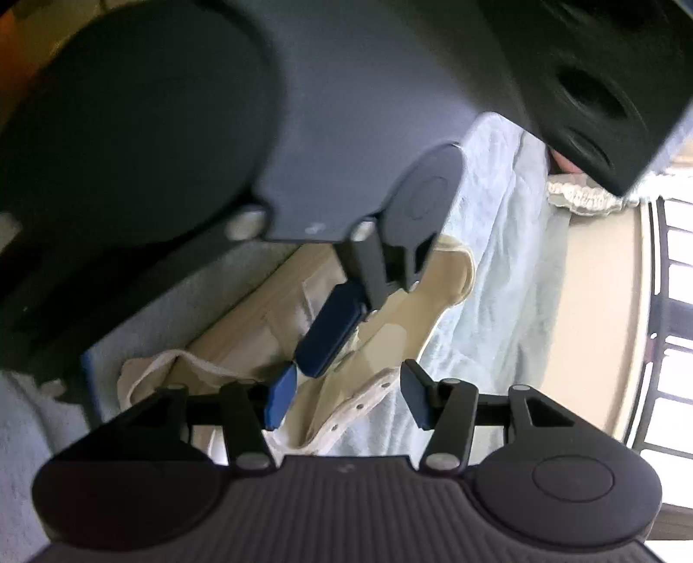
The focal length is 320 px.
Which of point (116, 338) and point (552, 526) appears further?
point (116, 338)

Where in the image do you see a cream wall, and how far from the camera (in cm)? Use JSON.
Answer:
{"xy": [602, 303], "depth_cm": 58.7}

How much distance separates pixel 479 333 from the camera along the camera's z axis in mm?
378

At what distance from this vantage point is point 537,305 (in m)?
0.596

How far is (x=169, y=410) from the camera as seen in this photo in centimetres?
7.3

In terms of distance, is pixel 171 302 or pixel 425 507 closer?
pixel 425 507

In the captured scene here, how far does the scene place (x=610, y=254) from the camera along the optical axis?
24.11 inches

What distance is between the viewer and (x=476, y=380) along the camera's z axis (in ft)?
1.225

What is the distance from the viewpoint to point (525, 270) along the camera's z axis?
44.4 centimetres

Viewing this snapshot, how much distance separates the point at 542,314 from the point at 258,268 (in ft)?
2.181

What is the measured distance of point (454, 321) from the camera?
0.321 meters

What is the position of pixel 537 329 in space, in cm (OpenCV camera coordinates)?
(41.3, 8.1, 60.3)

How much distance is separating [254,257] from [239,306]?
0.080 feet

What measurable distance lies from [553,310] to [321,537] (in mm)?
749

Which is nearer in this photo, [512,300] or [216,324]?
[216,324]

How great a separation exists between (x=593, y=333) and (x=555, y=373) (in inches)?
5.31

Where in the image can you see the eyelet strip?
[368,394]

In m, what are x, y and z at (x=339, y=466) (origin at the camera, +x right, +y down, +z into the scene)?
(-0.001, 0.033, 0.055)

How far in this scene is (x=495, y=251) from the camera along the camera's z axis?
0.392m

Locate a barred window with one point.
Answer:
(675, 303)
